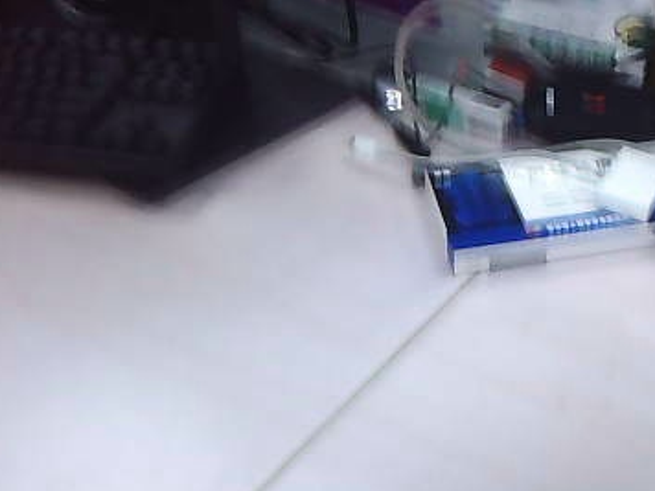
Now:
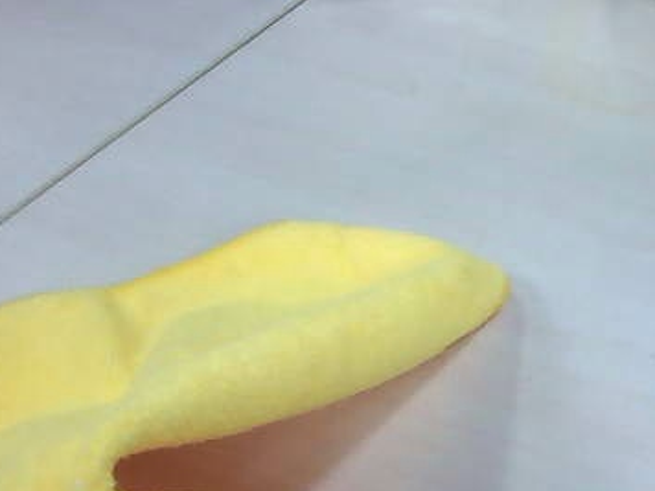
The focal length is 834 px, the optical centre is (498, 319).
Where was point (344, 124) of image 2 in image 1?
[497, 445]
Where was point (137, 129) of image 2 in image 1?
[315, 444]
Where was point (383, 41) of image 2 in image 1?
[536, 339]
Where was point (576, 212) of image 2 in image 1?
out of view
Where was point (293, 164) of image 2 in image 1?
out of view
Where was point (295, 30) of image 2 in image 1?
[457, 323]
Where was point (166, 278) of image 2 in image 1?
out of view
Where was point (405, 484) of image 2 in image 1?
out of view
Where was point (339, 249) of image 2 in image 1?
out of view
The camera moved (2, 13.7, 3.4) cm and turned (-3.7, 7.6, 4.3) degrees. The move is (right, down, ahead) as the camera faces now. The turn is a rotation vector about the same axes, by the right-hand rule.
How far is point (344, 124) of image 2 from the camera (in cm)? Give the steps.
In image 1: (497, 445)
Lens distortion: small
With the camera's turn undone = (497, 445) rotated by (3.7, -7.6, -4.3) degrees = (394, 395)
Disparity in y = 395 - 124 = 271 px
Pixels from centre = 395 - 319 = 76 px
Depth = (focal length * move down - pixels from centre * move ahead) / disparity = (834 * 13.7 - 76 * 3.4) / 271 = (11425.8 - 258.4) / 271 = 11167.4 / 271 = 41.2 cm
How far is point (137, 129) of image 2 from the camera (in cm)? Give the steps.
In image 1: (315, 444)
Lens distortion: small
With the camera's turn undone = (315, 444) rotated by (3.7, -7.6, -4.3) degrees = (205, 411)
Disparity in y = 411 - 129 = 282 px
Pixels from centre = 411 - 319 = 92 px
Depth = (focal length * move down - pixels from centre * move ahead) / disparity = (834 * 13.7 - 92 * 3.4) / 282 = (11425.8 - 312.8) / 282 = 11113 / 282 = 39.4 cm
